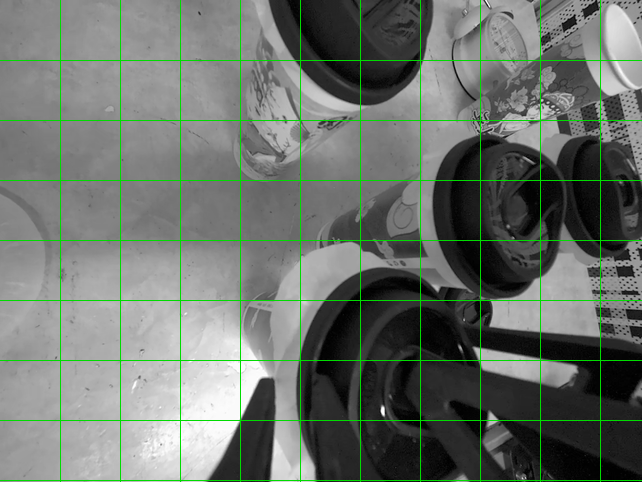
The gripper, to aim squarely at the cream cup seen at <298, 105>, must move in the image up.
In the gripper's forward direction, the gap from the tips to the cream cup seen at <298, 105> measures 10 centimetres.
